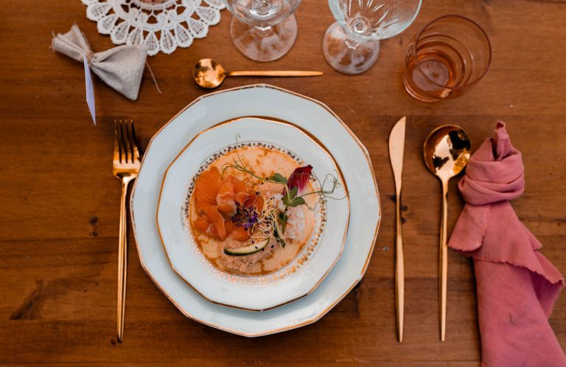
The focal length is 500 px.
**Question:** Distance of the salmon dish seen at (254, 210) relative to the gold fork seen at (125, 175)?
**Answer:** Around 5.4 inches

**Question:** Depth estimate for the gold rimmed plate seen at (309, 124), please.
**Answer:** Around 19.8 inches

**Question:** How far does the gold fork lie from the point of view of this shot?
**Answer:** Around 20.0 inches

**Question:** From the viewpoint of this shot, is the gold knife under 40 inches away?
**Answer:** Yes

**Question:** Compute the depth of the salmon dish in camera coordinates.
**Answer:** Around 19.1 inches

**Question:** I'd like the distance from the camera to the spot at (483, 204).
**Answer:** Around 19.9 inches

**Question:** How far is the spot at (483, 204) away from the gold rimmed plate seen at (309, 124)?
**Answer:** Around 7.6 inches

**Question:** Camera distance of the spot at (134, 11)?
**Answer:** Around 20.7 inches

